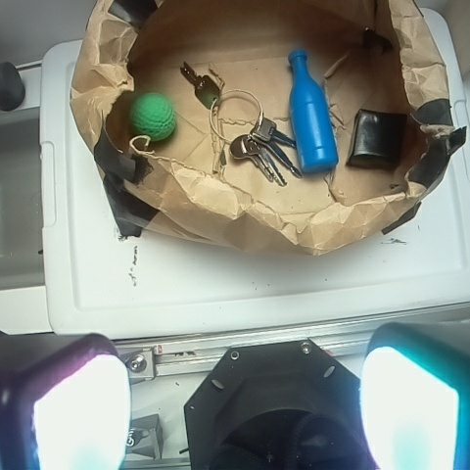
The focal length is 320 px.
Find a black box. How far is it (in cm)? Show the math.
Position in the image: (377, 139)
Edges: (372, 167), (381, 113)
Size in the image = √((381 - 372)² + (167 - 113)²) = 55 px
Actual size ≈ 4.8 cm
Depth = focal length × actual size / size in the image = 320 × 4.8 / 55 = 27.9 cm
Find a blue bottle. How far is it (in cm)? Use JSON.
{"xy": [310, 116], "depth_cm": 28.0}
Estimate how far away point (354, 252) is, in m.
0.29
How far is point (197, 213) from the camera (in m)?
0.19
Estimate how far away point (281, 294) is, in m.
0.29
